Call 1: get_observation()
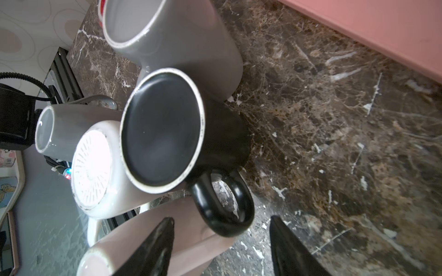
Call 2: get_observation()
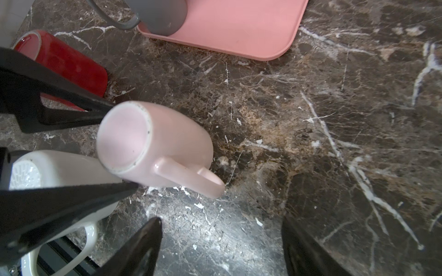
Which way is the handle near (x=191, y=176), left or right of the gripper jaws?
Left
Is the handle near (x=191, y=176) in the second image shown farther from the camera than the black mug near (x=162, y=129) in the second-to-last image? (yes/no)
Yes
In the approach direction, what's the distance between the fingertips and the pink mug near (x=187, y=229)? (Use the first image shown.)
Roughly 1.3 inches
